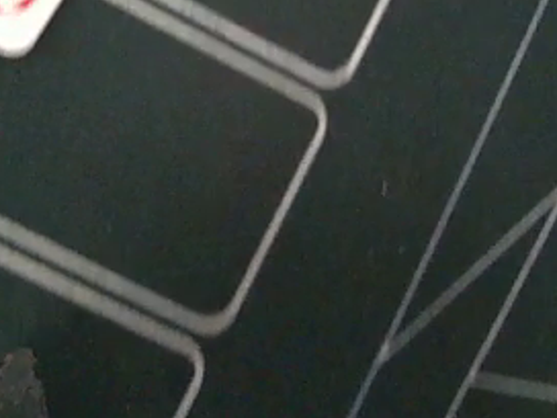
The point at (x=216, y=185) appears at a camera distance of 0.104m.
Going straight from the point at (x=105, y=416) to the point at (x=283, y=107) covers 0.045m.
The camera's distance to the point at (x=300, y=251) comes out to 0.106m.
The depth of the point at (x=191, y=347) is 0.104m.
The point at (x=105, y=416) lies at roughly 0.102m from the camera.
